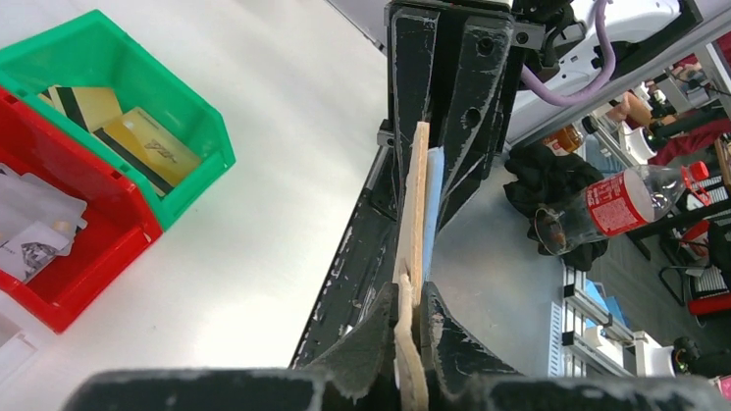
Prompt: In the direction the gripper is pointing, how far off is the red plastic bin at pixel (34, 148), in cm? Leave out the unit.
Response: 20.8

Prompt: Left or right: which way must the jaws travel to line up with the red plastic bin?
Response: left

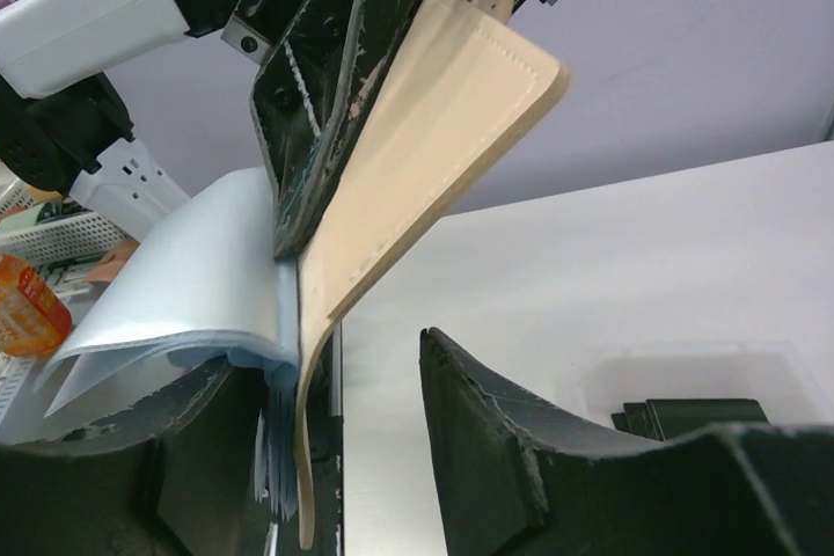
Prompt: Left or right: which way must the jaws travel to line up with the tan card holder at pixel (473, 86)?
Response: right

